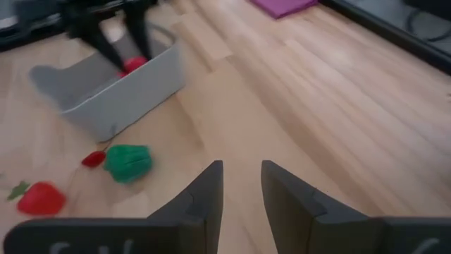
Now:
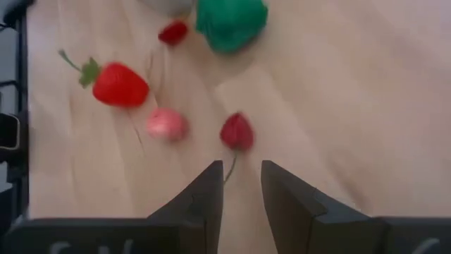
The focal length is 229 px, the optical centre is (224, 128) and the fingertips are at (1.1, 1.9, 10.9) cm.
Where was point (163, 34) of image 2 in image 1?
[85, 162]
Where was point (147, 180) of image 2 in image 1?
out of view
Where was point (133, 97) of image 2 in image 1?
[51, 207]
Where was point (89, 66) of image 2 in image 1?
[19, 186]
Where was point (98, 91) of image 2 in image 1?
[22, 202]
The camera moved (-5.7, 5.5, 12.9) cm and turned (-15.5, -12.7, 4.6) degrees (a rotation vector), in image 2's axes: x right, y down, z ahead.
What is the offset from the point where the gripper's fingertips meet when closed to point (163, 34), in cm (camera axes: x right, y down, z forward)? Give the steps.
In image 1: (85, 162)
Lens distortion: small
With the camera's turn undone = (85, 162) rotated by (15.5, 12.7, -4.6) degrees = (148, 107)
Parallax in y = 107 - 34 = 73 px
Pixels from centre = 107 - 128 = -21 px
Depth = (focal length * move down - pixels from centre * move ahead) / parallax = (229 * 5.5 - (-21) * 12.9) / 73 = (1259.5 - (-270.9)) / 73 = 1530.4 / 73 = 21.0 cm
Right of the camera = (x - centre x) * depth / focal length = (163 - 224) * 21.0 / 229 = -5.6 cm
Down from the camera = (y - centre y) * depth / focal length = (34 - 128) * 21.0 / 229 = -8.6 cm
Offset = (right, down, depth) - fingertips = (-5.6, -8.6, 21.0) - (1.1, 1.9, 10.9) = (-6.7, -10.5, 10.1) cm
Would the fingertips close on that exact spot? no
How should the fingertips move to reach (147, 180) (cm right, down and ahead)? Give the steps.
In image 1: out of view, so can't triangulate
Depth by eye ≈ 17.9 cm
Right of the camera = (x - centre x) * depth / focal length = (147 - 224) * 17.9 / 229 = -6.0 cm
Down from the camera = (y - centre y) * depth / focal length = (180 - 128) * 17.9 / 229 = 4.1 cm
Offset = (right, down, depth) - fingertips = (-6.0, 4.1, 17.9) - (1.1, 1.9, 10.9) = (-7.1, 2.2, 7.0) cm
Would the fingertips close on that exact spot? no
